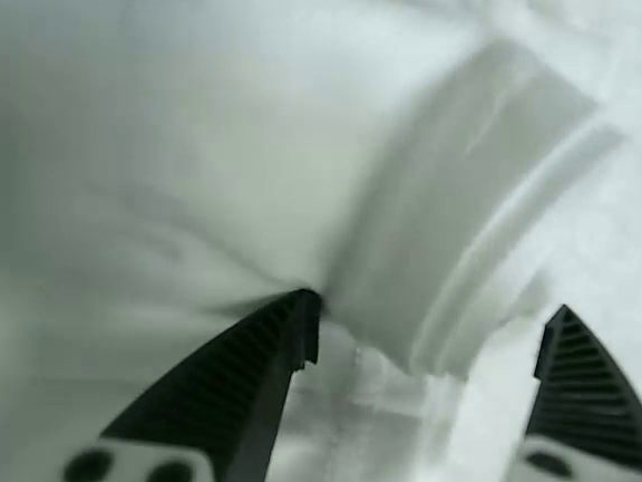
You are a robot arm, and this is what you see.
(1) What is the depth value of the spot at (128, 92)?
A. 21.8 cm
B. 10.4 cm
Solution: B
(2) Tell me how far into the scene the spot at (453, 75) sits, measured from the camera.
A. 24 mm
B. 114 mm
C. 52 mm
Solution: B
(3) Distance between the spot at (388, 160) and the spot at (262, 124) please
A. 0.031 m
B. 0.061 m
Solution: A
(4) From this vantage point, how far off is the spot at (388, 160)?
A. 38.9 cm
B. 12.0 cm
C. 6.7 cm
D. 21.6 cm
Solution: B
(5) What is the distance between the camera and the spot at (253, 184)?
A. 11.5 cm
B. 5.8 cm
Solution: A
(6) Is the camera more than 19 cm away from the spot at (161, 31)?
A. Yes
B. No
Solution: B
